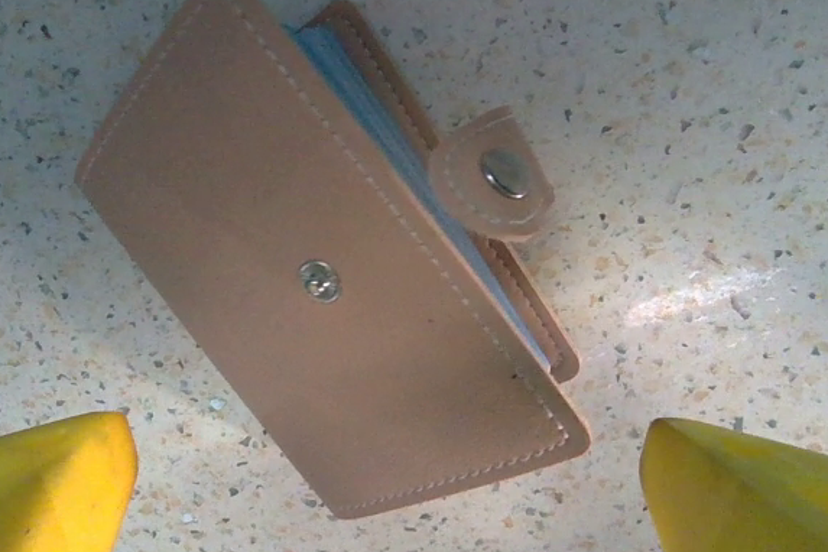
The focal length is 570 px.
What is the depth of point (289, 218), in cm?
10.6
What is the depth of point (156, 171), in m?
0.117
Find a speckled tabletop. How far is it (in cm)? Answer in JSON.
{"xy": [726, 68], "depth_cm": 11.8}
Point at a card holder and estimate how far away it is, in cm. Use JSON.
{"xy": [334, 256], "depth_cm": 10.5}
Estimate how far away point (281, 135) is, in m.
0.099
